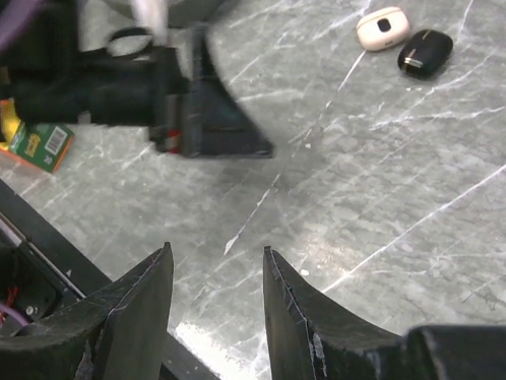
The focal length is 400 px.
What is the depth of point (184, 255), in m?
0.45
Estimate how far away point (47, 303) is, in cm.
48.9
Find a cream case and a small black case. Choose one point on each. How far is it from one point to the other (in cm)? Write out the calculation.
Cream case: pixel (381, 28), depth ~ 43.8 cm
Small black case: pixel (427, 51), depth ~ 40.9 cm
Difference across the image ~ 5.1 cm
Depth difference = 43.8 - 40.9 = 2.9 cm
Total distance = sqrt(difference across the image**2 + depth difference**2) = sqrt(5.1**2 + 2.9**2) = 5.9 cm
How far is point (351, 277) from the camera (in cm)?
38.1
